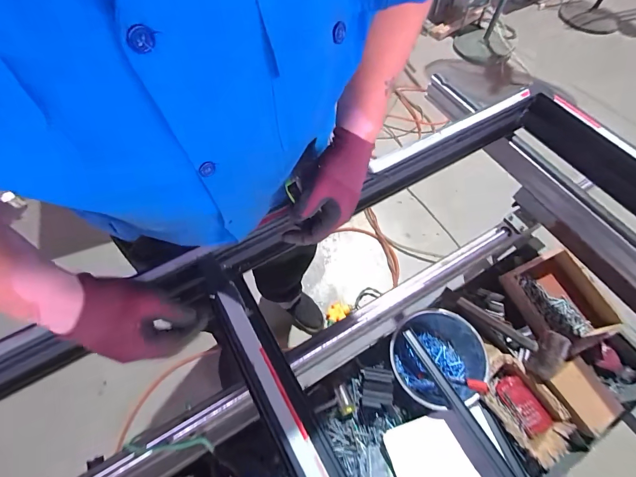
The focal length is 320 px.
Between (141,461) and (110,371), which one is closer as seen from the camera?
(141,461)

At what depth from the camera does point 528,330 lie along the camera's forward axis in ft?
2.51

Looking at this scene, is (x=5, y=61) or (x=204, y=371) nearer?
(x=5, y=61)

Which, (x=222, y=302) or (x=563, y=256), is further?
(x=563, y=256)

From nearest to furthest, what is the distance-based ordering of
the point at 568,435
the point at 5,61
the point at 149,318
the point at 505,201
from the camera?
the point at 5,61, the point at 149,318, the point at 568,435, the point at 505,201

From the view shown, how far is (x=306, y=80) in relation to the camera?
255mm

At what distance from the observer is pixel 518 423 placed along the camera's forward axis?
690mm

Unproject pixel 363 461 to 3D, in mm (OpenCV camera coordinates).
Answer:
(94, 456, 646)

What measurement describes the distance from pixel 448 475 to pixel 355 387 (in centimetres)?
24.4

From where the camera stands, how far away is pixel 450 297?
2.694 ft

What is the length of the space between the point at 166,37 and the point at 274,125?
0.357 feet

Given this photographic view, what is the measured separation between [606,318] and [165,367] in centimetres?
147.4

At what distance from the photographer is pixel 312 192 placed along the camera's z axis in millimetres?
401

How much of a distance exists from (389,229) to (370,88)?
141.2 cm

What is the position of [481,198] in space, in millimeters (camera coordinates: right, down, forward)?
(815, -201, 1571)

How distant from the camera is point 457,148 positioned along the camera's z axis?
658 mm

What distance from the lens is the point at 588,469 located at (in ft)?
3.54

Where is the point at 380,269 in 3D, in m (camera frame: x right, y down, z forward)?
(0.306, 0.152, 1.540)

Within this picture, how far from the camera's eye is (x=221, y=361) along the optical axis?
126.4cm

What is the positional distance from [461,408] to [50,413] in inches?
66.86

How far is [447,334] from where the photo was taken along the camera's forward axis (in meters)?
0.83

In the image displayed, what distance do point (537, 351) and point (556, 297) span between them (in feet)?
0.65

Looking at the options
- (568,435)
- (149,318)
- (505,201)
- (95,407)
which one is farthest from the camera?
(505,201)
